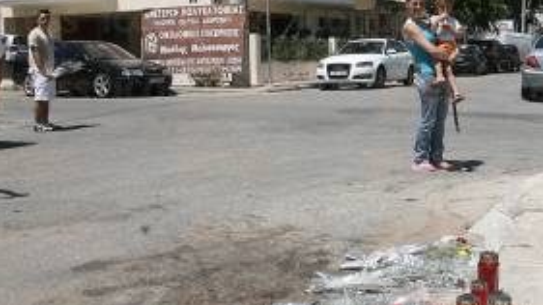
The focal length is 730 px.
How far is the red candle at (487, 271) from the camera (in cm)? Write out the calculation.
Opposite edges: (491, 250), (489, 292)
Physical span ≈ 18.5 cm
Apparent span = sqrt((491 - 489)^2 + (292 - 250)^2) = 42 px
Depth = focal length * physical span / apparent span = 730 * 18.5 / 42 = 321.5 cm
